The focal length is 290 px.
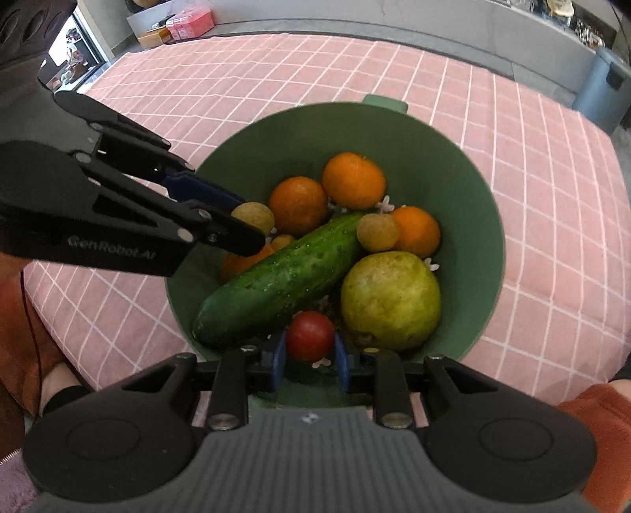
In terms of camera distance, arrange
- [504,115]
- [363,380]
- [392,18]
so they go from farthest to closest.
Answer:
[392,18] → [504,115] → [363,380]

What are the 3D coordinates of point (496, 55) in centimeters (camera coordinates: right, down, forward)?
(90.7, -103.9, 95.5)

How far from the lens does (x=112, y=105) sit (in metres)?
0.405

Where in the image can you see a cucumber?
(280,278)

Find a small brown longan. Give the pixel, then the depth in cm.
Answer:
(378, 233), 16.6 cm

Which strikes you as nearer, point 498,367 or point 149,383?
point 149,383

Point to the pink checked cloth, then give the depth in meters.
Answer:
(552, 197), 0.219 meters

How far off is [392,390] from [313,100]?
12.68 inches

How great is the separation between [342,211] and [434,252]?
2.95 inches

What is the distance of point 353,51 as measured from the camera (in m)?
0.345

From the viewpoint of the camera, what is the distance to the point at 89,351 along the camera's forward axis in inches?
8.67

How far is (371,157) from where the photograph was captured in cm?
21.2

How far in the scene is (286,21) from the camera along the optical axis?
1.266 m

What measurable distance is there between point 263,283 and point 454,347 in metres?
0.099

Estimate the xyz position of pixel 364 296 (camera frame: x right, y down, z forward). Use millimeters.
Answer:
(27, 15, 149)

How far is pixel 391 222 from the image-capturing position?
16.6cm

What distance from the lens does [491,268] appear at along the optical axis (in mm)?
133

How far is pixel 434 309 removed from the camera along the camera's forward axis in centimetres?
14.8

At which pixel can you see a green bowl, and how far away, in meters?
(465, 189), 0.163 meters

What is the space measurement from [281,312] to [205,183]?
0.083 m

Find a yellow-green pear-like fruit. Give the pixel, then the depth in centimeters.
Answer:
(390,300), 14.3 centimeters

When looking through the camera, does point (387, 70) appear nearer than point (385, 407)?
No

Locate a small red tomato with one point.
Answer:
(310, 336)
